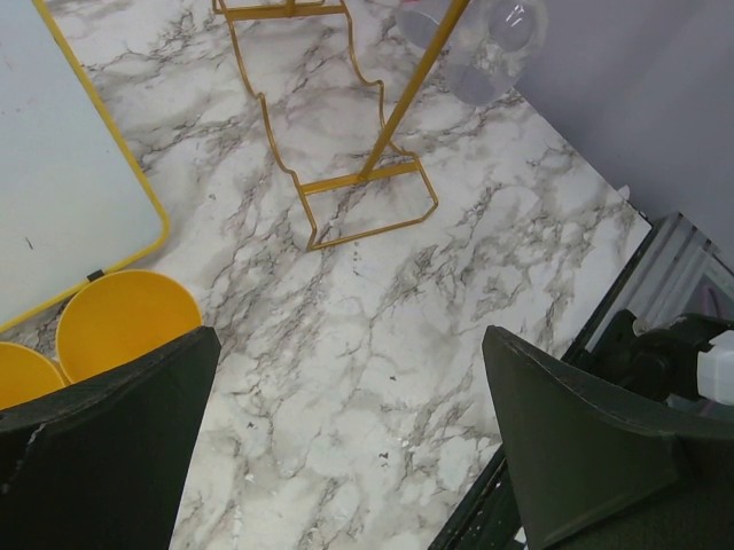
Could you tell me how far apart pixel (297, 244) and pixel (65, 441) really are? I need it in millimeters. Format: JSON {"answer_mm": 432}
Could you tell me how far apart pixel (341, 502) and pixel (568, 197) really are? I need it in millimeters. Format: JSON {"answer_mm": 500}
Could you tell me how far apart pixel (67, 191) and pixel (434, 228) really are? I need it in millimeters. Format: JSON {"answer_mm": 380}
If I'm looking through this camera, how far away is pixel (67, 191)? I need it in millimeters. Format: JSON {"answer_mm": 360}
What's the camera depth reading for pixel (568, 197)? I need it in millimeters. Format: JSON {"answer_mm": 638}
Tell me the distance between the camera and pixel (434, 228). I need it in millimeters. Format: JSON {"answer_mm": 558}
Is pixel (341, 502) nearer to the point the photo was taken from than pixel (65, 441)? Format: JSON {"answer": false}
